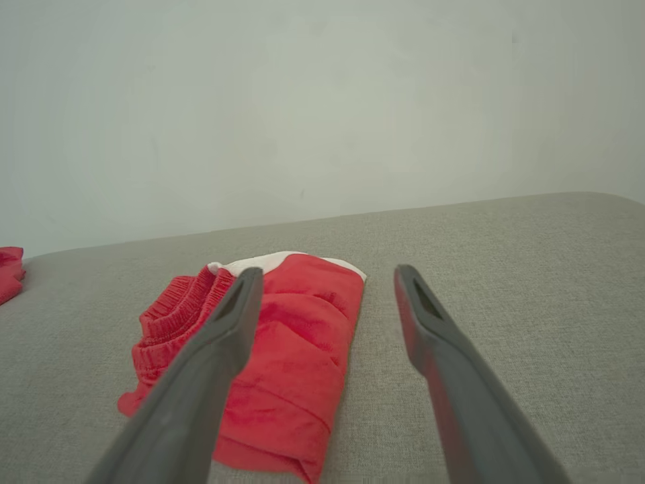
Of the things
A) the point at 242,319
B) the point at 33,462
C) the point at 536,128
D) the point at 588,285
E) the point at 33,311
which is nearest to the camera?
the point at 242,319

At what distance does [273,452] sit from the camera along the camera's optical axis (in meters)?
0.169

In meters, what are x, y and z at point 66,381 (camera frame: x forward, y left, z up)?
(0.268, 0.214, -0.117)

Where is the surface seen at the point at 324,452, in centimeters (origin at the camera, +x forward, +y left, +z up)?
(17.0, -0.1, -11.5)

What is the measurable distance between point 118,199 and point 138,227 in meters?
0.068

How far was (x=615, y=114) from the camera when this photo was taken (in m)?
0.526

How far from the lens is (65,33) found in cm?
59.8

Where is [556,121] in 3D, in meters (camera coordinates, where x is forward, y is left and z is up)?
(0.544, -0.400, 0.207)

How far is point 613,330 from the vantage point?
214 mm

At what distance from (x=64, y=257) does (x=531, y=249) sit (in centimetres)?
67.2

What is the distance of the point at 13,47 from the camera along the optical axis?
24.32 inches

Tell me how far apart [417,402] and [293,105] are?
0.535 meters

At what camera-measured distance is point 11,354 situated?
314mm

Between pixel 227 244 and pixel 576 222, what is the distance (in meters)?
0.432

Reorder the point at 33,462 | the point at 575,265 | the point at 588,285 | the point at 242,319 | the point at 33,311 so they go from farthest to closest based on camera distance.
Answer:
the point at 33,311, the point at 575,265, the point at 588,285, the point at 33,462, the point at 242,319

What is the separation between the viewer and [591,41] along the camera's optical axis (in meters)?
0.494

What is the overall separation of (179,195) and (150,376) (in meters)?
0.548

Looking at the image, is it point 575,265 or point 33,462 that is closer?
point 33,462

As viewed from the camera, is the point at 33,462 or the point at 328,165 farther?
the point at 328,165

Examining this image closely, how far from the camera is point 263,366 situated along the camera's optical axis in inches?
7.65

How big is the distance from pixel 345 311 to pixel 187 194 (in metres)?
0.551

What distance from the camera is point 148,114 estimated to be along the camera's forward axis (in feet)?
2.084

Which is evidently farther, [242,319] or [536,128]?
[536,128]
